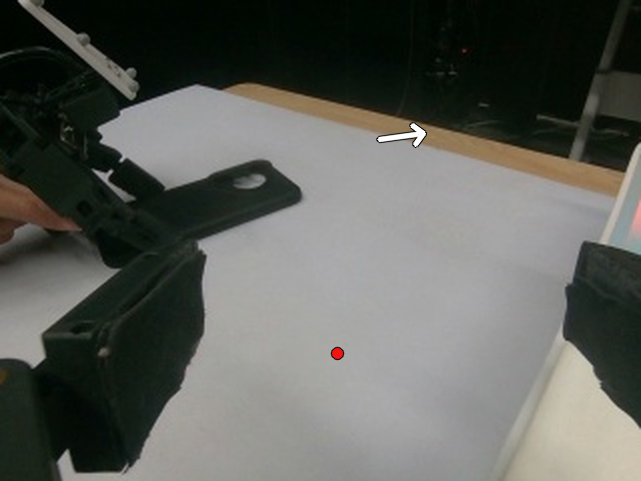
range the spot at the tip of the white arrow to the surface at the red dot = 36.4 centimetres
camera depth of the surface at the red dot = 25.0 centimetres
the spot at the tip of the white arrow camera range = 53.3 centimetres
